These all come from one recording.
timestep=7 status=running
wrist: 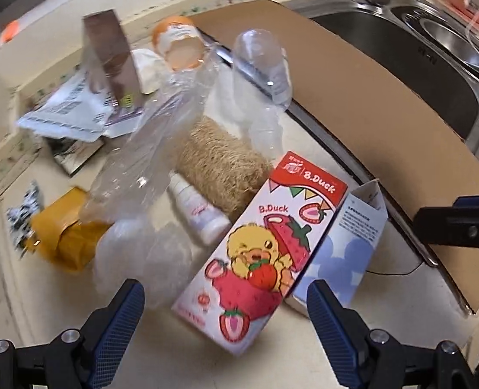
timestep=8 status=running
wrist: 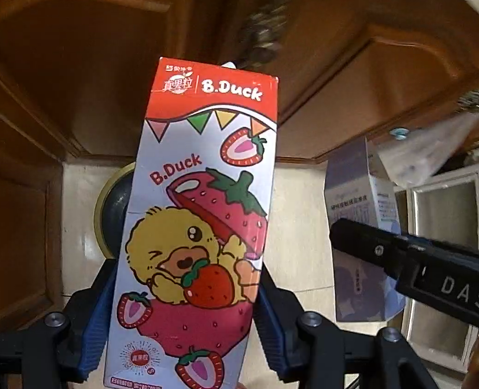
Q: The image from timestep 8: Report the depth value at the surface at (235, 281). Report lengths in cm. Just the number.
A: 9.7
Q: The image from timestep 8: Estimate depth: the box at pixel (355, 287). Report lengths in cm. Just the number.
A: 18.2
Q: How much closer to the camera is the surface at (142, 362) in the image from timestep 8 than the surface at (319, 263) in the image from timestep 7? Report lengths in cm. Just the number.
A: 7.2
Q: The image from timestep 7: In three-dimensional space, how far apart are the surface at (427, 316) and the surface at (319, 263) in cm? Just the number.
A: 11.5
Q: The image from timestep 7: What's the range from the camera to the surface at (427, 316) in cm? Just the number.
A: 16.0
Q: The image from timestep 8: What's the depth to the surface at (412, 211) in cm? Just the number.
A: 86.4
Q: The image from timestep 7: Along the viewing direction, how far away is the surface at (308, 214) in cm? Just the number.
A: 17.4
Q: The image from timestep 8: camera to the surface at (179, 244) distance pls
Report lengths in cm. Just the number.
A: 9.6
